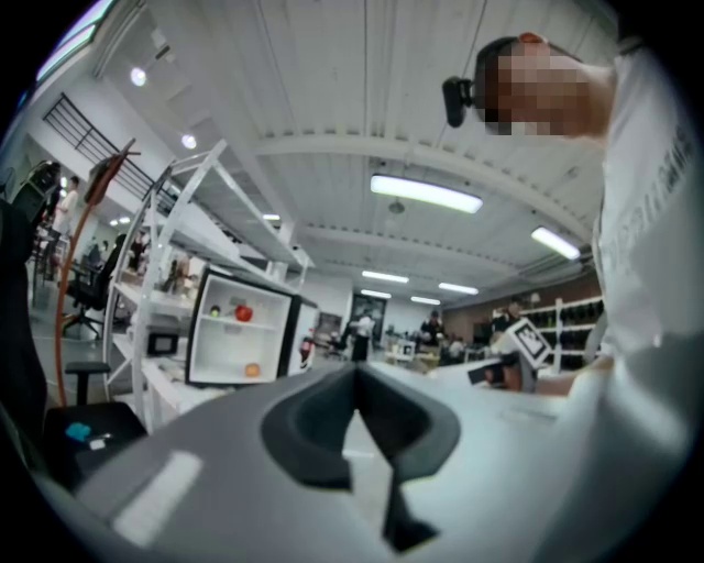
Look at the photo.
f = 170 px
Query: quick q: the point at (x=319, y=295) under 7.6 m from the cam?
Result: yes
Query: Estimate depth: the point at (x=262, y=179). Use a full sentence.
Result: The camera is separated from the point at (x=262, y=179) by 1.75 m.
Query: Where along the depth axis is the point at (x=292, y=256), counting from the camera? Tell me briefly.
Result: The depth at the point at (x=292, y=256) is 2.12 m.
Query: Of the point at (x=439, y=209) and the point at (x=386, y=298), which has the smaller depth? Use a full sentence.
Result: Depth-wise, of the point at (x=439, y=209) and the point at (x=386, y=298), the nearer is the point at (x=439, y=209).
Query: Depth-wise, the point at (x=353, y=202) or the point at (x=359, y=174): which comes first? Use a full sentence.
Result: Measured from the camera, the closer of the point at (x=353, y=202) and the point at (x=359, y=174) is the point at (x=359, y=174).
